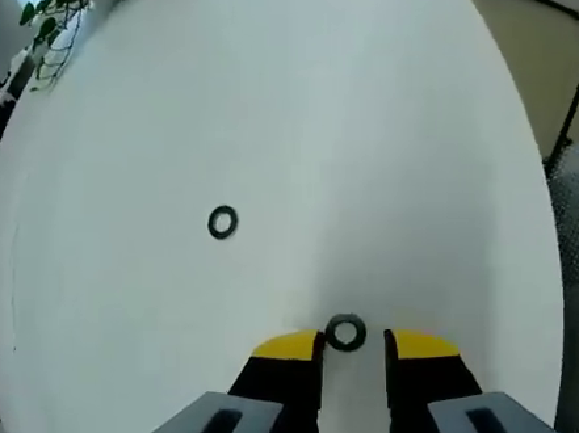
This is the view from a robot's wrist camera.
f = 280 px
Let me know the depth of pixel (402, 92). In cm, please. 15.0 cm.
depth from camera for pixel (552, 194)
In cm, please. 11.5 cm.
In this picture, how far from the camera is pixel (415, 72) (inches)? 6.0 in.
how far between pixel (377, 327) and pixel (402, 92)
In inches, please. 5.4 in.
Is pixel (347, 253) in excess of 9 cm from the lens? Yes.
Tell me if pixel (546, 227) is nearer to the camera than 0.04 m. No.
